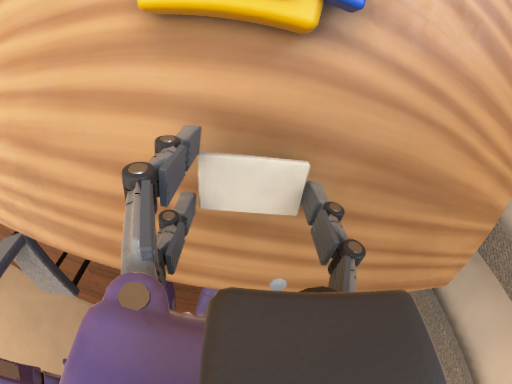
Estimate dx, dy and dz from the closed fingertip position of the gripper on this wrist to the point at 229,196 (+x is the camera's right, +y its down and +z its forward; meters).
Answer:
(-0.017, 0.002, 0.013)

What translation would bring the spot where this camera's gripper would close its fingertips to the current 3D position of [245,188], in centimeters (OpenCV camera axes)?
(-0.5, -0.4, 1.0)

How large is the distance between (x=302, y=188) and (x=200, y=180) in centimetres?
7.5

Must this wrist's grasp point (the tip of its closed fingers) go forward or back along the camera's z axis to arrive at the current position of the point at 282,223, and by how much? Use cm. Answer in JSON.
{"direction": "forward", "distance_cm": 8.8}

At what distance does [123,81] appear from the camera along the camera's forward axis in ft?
0.51

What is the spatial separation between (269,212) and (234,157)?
0.05m

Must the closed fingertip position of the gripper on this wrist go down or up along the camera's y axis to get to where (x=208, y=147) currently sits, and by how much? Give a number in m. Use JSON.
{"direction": "up", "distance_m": 0.041}

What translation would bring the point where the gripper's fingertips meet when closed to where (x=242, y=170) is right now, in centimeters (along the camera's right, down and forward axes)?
(-0.6, -1.7, 0.2)

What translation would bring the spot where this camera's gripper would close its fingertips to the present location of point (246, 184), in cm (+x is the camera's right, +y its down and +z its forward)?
(-0.4, -0.7, 0.8)

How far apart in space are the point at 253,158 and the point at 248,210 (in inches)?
1.72

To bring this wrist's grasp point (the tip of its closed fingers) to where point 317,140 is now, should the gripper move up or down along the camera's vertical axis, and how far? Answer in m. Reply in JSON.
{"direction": "up", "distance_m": 0.048}

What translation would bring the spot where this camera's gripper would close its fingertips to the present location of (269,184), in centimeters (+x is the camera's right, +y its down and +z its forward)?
(1.3, -0.7, 0.8)

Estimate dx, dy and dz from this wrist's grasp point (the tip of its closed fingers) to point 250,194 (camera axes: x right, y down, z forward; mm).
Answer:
(-1, 0, 13)

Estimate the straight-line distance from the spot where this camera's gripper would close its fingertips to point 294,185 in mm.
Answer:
33

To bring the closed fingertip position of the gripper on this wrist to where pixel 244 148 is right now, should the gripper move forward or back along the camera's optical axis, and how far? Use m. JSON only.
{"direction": "forward", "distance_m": 0.041}

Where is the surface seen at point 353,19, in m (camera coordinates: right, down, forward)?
(0.079, -0.140, 0.132)

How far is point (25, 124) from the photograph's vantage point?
163 mm

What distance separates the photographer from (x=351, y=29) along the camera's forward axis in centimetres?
13.7

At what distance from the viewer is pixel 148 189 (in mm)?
75

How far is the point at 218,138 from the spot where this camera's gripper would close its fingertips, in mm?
67
